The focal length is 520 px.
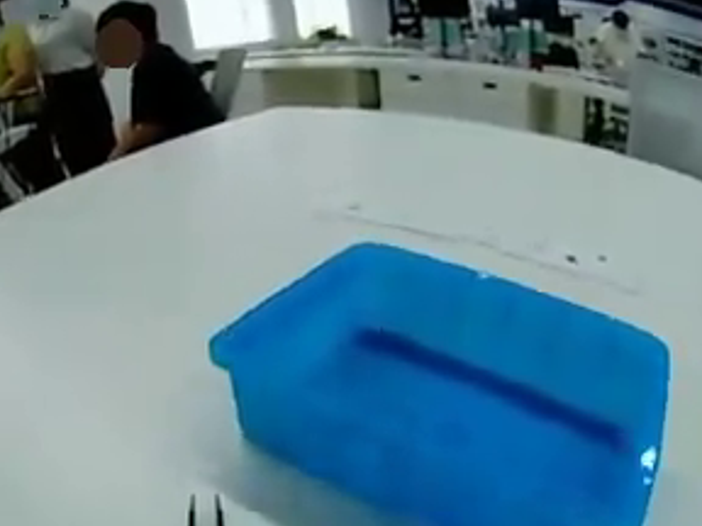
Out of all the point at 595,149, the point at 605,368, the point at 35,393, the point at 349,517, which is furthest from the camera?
the point at 595,149

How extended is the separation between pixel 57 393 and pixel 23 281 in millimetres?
193

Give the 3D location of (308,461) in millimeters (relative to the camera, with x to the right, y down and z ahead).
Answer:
(-16, 78, 192)

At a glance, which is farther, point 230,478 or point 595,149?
point 595,149

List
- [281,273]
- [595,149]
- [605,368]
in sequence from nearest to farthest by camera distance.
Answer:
1. [605,368]
2. [281,273]
3. [595,149]

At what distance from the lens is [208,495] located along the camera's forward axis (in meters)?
0.185

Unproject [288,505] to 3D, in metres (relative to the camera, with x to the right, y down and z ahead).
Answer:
(-0.022, 0.093, 0.183)

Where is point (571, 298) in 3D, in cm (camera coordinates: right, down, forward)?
(15.6, 1.6, 34.2)

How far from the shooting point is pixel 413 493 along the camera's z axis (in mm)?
163

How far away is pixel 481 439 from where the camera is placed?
8.45 inches

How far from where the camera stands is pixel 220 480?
192 mm

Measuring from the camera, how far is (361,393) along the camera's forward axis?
0.242m

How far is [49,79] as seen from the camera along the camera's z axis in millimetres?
2116

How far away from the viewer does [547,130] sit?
283.1 centimetres

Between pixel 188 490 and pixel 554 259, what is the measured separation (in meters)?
0.328

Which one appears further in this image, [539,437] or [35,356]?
[35,356]

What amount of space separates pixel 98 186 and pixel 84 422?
1.635 feet

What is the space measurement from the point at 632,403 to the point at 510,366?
0.212ft

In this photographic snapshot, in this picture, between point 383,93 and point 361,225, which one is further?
point 383,93

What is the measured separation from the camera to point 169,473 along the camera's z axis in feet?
0.640

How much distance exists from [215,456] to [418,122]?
79.9 centimetres

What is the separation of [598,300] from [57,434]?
13.89 inches

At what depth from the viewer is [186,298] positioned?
33.7 cm
